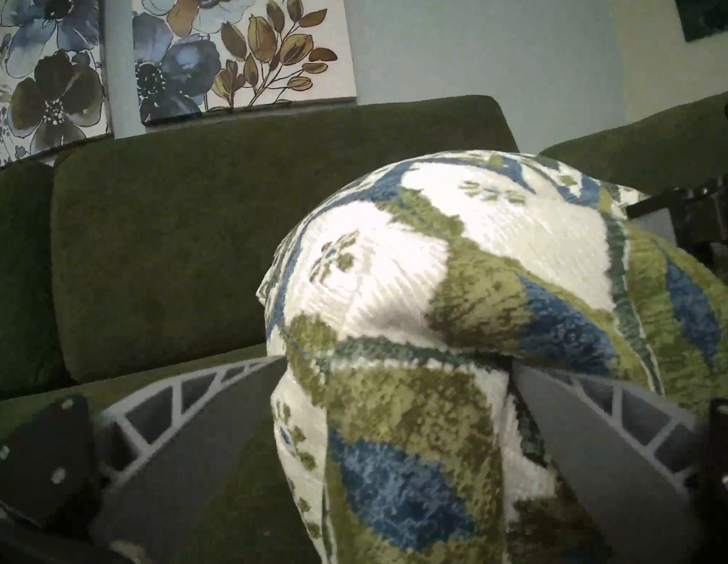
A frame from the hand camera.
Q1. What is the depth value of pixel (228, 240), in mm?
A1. The range from the camera to pixel (228, 240) is 597 millimeters.

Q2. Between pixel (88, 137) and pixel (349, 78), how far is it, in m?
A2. The straight-line distance between pixel (349, 78) and pixel (88, 137) is 0.761 meters.

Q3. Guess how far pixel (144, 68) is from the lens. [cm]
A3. In camera coordinates, pixel (144, 68) has a depth of 86.3 centimeters.

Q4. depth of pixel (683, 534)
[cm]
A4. Pixel (683, 534) appears at a camera distance of 4.2 centimeters.

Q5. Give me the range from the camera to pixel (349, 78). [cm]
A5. Measured from the camera, pixel (349, 78) is 99.7 centimeters away.

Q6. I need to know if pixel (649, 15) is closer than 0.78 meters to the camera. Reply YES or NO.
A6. NO

